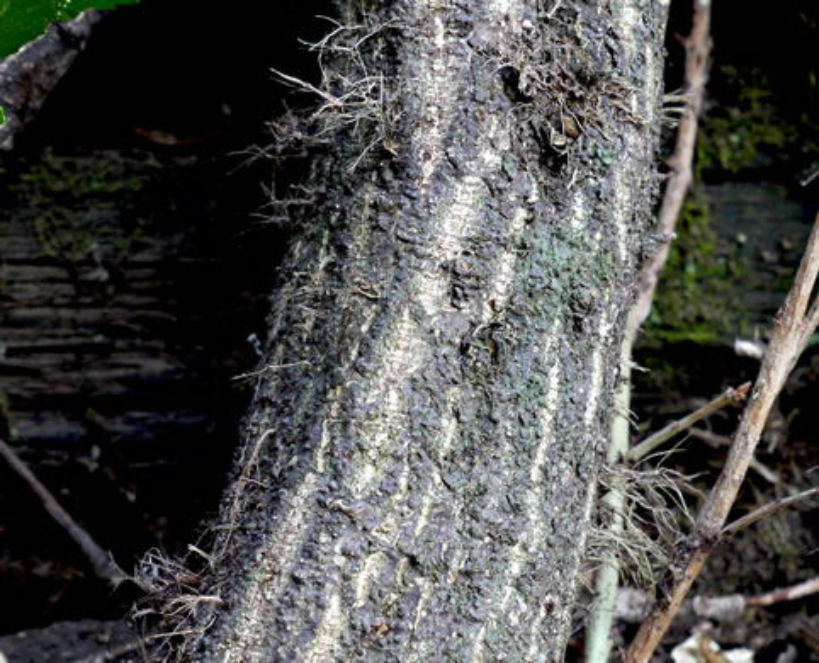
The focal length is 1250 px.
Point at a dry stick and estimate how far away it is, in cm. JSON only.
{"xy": [687, 422], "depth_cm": 34.0}
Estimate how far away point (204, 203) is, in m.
0.40
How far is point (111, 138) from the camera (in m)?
0.40
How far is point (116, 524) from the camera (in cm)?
40.3
